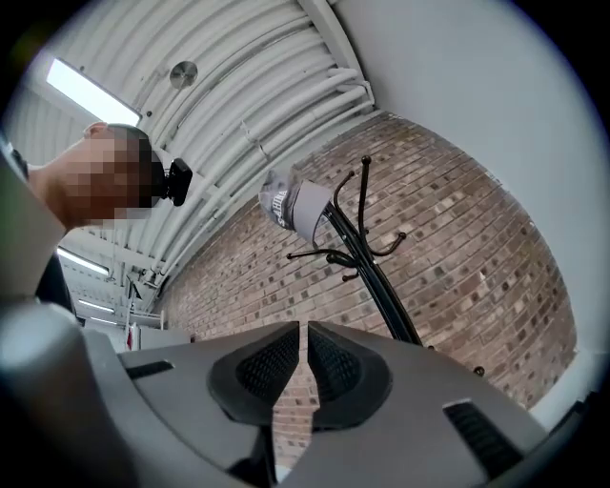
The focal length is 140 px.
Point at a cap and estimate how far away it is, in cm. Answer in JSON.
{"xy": [295, 202], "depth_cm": 29.4}
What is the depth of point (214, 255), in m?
1.389
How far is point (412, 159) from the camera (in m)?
0.702
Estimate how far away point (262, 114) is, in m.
1.046
